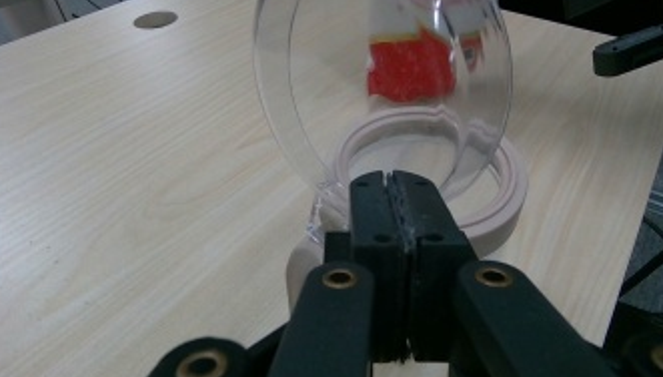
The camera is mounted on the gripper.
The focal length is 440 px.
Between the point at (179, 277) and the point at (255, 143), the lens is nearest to the point at (179, 277).
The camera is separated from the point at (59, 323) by 22cm.
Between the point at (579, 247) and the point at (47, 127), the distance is 38cm.
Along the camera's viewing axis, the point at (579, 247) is 25cm out.
